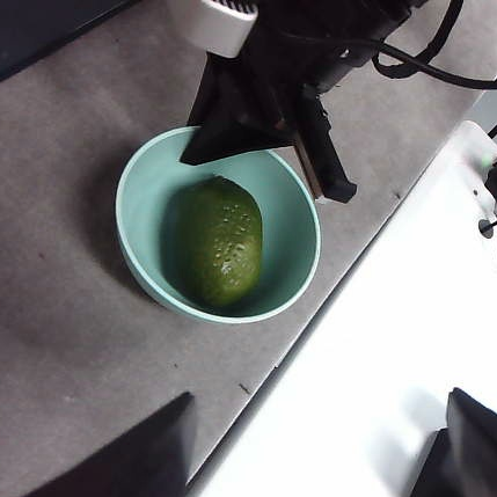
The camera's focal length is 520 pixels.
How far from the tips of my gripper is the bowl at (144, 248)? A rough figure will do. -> Close to 23 cm.
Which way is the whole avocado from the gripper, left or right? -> Left.
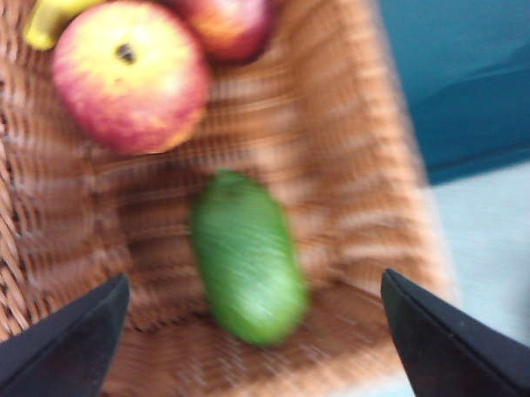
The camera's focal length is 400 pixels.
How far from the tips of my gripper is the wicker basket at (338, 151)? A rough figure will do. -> Close to 13 cm.
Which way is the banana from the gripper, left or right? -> Left.
